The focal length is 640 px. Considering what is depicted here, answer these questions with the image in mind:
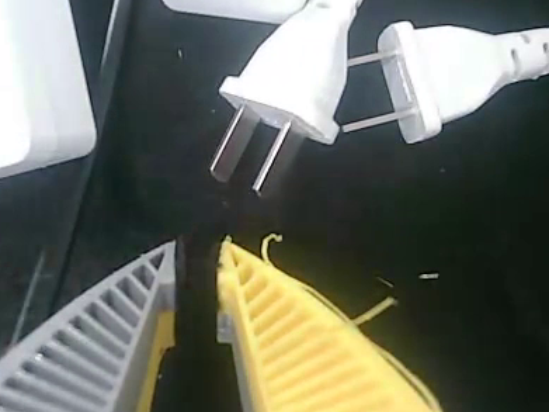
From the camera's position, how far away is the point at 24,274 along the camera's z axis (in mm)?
130

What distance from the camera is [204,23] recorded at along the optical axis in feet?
0.442

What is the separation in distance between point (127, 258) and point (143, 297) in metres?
0.024

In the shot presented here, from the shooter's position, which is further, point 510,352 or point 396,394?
point 510,352

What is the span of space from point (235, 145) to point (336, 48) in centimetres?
3.0

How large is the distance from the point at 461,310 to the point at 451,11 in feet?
0.212

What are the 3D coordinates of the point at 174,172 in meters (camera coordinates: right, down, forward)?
(-0.021, -0.007, 0.134)

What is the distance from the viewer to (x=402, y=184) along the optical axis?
13.9 cm

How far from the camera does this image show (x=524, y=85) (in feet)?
0.467

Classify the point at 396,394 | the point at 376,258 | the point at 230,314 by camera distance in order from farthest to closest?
the point at 376,258 > the point at 230,314 > the point at 396,394

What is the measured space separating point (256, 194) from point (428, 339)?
4.8 centimetres

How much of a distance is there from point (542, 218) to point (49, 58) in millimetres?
107

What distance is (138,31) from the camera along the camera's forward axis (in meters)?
0.133

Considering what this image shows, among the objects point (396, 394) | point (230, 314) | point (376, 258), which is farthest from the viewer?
point (376, 258)

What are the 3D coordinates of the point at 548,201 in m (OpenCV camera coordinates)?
(0.059, -0.001, 0.142)

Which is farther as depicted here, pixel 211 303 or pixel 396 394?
pixel 211 303

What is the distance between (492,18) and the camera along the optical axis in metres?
0.141

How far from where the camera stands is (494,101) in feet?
0.464

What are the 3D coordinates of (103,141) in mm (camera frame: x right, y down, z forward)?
(-36, -14, 133)

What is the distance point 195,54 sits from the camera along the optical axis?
0.440ft

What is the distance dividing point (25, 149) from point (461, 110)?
0.279ft

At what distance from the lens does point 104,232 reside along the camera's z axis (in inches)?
5.20

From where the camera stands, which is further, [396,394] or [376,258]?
[376,258]
